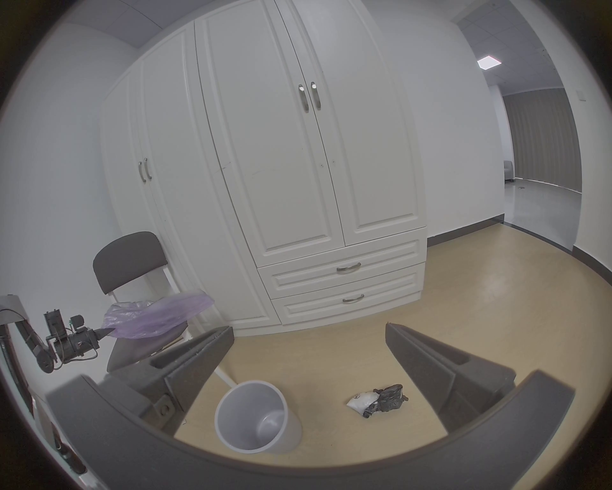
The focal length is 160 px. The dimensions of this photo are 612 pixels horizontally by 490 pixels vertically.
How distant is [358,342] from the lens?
2.320ft

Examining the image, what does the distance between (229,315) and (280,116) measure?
3.225 ft

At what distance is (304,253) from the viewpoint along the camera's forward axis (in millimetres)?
696

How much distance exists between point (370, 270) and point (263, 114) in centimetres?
78.6

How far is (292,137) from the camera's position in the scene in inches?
21.05

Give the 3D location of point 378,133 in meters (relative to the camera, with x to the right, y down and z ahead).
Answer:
(0.274, -0.425, 0.524)

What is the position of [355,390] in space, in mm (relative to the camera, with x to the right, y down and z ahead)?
(190, 563, 497)

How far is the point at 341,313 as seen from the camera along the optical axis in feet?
2.685

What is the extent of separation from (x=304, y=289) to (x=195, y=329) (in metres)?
0.782

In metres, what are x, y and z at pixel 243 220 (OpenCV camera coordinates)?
(-0.257, -0.101, 0.644)

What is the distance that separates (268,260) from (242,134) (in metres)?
0.519

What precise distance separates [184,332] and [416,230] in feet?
3.312

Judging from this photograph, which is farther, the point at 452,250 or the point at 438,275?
the point at 452,250

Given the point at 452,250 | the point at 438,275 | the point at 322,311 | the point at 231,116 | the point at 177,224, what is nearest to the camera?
the point at 231,116

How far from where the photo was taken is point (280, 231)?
2.176ft

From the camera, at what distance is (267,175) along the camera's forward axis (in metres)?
0.584

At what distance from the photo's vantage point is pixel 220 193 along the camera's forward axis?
1.971ft

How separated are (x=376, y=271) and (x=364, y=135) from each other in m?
0.579

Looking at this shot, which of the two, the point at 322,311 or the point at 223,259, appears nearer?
the point at 223,259

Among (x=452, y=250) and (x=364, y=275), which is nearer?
(x=364, y=275)

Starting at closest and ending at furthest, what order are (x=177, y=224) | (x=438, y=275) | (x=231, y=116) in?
(x=231, y=116), (x=177, y=224), (x=438, y=275)

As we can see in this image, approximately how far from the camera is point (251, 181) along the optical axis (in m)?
0.589

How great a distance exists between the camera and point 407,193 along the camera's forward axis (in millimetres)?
607
